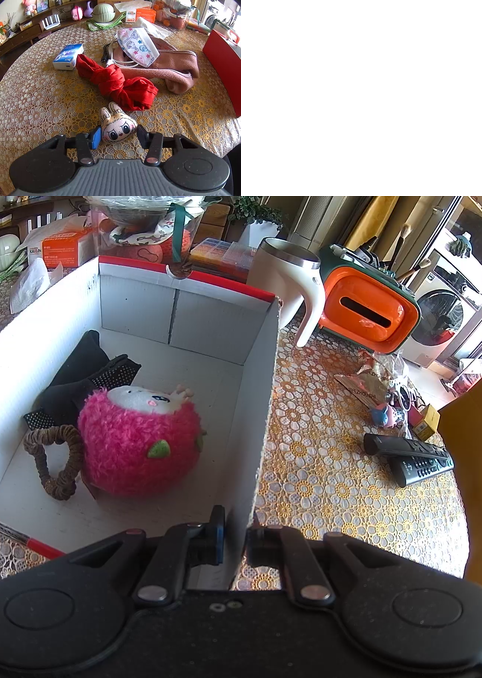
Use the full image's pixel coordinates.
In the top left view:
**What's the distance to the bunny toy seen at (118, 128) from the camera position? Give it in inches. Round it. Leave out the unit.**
5

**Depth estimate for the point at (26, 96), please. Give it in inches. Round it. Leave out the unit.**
8

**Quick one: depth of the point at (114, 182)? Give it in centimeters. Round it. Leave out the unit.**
4

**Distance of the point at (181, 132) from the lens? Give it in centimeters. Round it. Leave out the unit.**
17

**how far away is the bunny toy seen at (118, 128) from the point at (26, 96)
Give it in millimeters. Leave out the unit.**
236

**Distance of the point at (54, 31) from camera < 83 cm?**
No

